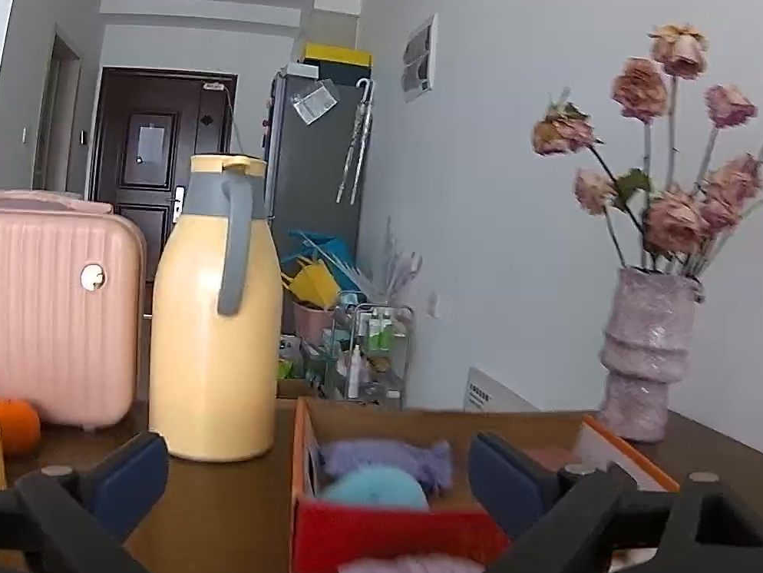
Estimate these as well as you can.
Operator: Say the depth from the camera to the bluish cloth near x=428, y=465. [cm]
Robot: It's about 53.6 centimeters away.
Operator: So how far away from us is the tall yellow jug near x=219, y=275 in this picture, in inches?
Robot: About 21.2 inches from the camera.
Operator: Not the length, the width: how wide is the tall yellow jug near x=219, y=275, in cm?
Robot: Somewhere near 13.0 centimeters.
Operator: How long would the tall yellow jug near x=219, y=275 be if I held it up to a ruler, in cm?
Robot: My estimate is 30.8 centimeters.
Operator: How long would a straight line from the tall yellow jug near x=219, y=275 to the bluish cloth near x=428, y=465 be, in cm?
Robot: About 27.3 centimeters.
